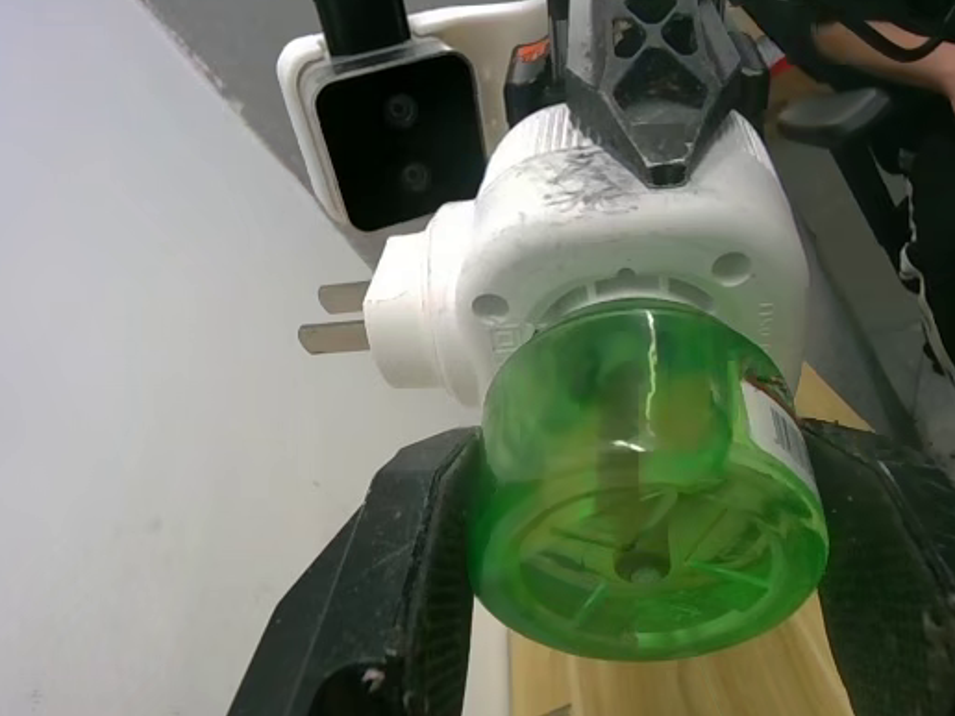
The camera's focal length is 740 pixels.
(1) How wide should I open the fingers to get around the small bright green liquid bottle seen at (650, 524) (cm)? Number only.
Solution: 3.5
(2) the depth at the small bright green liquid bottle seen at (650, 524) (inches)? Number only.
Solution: 3.1
